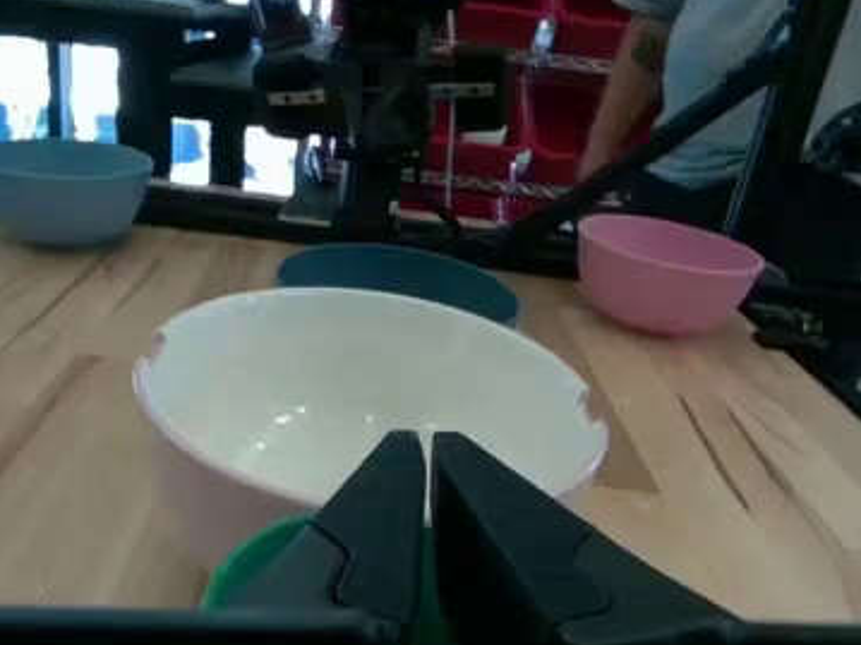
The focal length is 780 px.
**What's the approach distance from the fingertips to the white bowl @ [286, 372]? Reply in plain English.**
About 9.8 inches, forward only.

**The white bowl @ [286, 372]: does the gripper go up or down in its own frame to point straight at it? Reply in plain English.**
Move the gripper down.

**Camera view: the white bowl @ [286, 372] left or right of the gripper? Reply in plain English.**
From what I can see, left.

